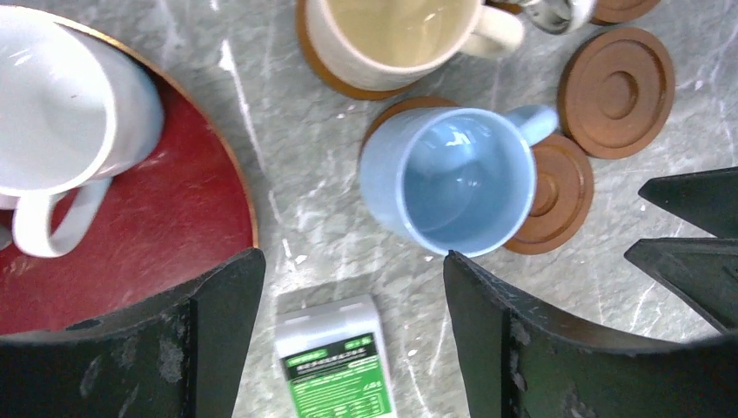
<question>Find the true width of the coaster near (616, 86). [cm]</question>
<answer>Close to 10.8 centimetres.</answer>
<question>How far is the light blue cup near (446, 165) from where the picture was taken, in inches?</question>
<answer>Maybe 12.0 inches.</answer>
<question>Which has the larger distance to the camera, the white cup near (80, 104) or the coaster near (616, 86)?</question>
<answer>I'd go with the coaster.</answer>
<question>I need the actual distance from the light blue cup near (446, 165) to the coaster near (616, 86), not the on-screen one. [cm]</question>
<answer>Somewhere around 17.0 centimetres.</answer>
